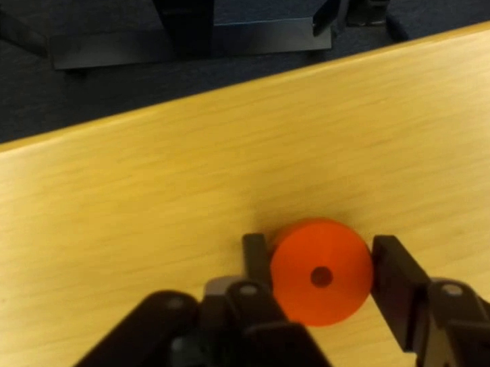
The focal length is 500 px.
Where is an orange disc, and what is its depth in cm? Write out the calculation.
Pixel: (322, 261)
Edges: (314, 219), (329, 325)
Size in the image = √((329 - 314)² + (325 - 219)²) = 107 px
Actual size ≈ 3.6 cm
Depth = focal length · actual size / size in the image = 500 · 3.6 / 107 = 16.8 cm
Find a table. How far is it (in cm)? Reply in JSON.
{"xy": [67, 236], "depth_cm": 17.8}
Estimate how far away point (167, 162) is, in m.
0.176
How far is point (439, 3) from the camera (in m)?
1.117
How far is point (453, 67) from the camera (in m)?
0.175
